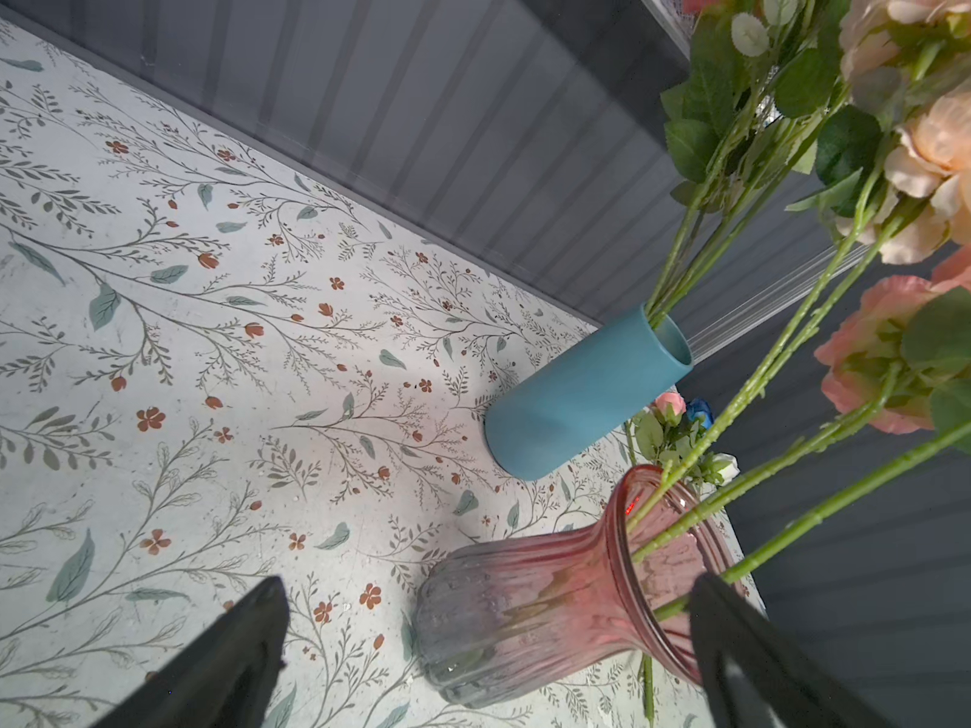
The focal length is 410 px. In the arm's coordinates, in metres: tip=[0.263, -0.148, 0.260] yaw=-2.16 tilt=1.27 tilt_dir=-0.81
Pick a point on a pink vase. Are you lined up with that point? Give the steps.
Pink vase: pixel (535, 623)
Spot straight below the gripper: (245, 693)
Offset right in the picture: about 0.124 m
Offset up in the picture: about 0.029 m
Picture right, in the arm's axes = (cos(yaw), sin(yaw)) = (cos(-2.16), sin(-2.16)) = (-0.556, -0.831)
Picture up, in the arm's axes = (-sin(yaw), cos(yaw)) = (0.831, -0.556)
Move = offset right * picture right + offset up * picture up = 0.124 * (-0.556, -0.831) + 0.029 * (0.831, -0.556) = (-0.045, -0.119) m
New position = tip + move = (0.263, -0.148) + (-0.045, -0.119) = (0.218, -0.267) m
Length of the move = sqrt((-0.045)^2 + (-0.119)^2) = 0.127 m
Lined up (within 0.02 m)? 0.127 >= 0.02, so no
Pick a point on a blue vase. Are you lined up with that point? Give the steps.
Blue vase: pixel (586, 390)
Spot straight below the gripper: (245, 693)
Offset right in the picture: about 0.184 m
Offset up in the picture: about 0.207 m
Picture right, in the arm's axes = (cos(yaw), sin(yaw)) = (cos(-2.16), sin(-2.16)) = (-0.556, -0.831)
Picture up, in the arm's axes = (-sin(yaw), cos(yaw)) = (0.831, -0.556)
Move = offset right * picture right + offset up * picture up = 0.184 * (-0.556, -0.831) + 0.207 * (0.831, -0.556) = (0.070, -0.268) m
New position = tip + move = (0.263, -0.148) + (0.070, -0.268) = (0.333, -0.416) m
Length of the move = sqrt(0.070^2 + (-0.268)^2) = 0.277 m
Lined up (within 0.02 m)? 0.277 >= 0.02, so no
